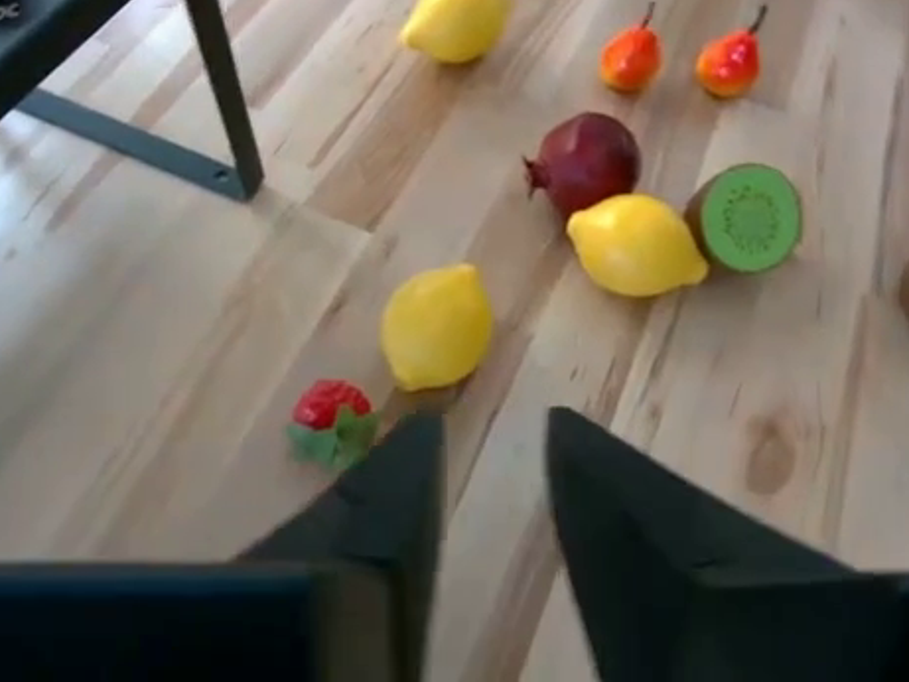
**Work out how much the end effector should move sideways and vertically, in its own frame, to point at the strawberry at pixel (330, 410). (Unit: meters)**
The gripper should go 0.049 m left and 0.050 m down.

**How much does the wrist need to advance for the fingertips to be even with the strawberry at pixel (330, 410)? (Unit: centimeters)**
11.2 cm in the pointing direction.

